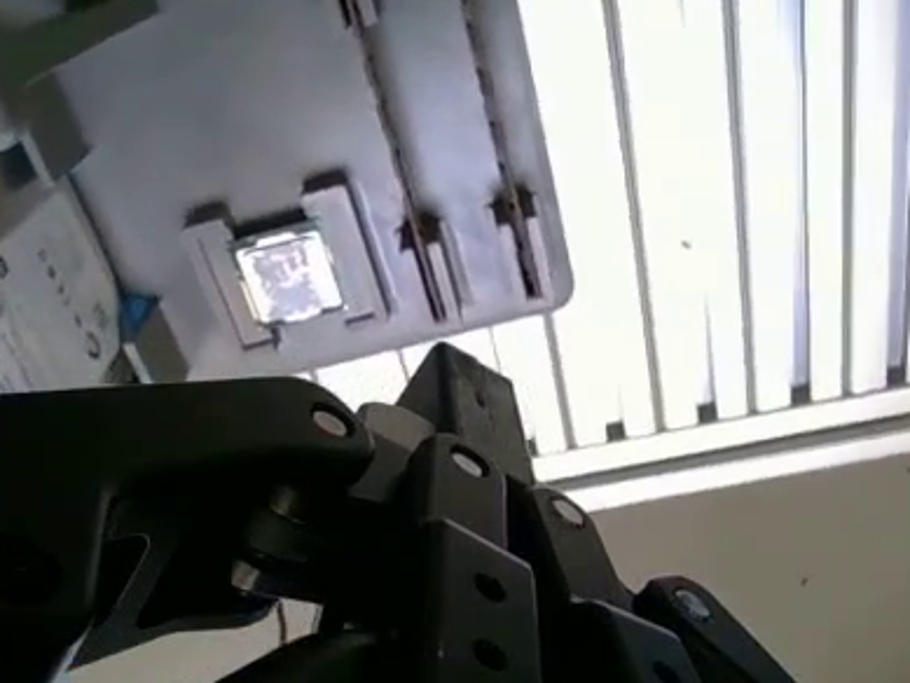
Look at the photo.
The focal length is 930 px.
depth reading for the processor chip:
14 inches
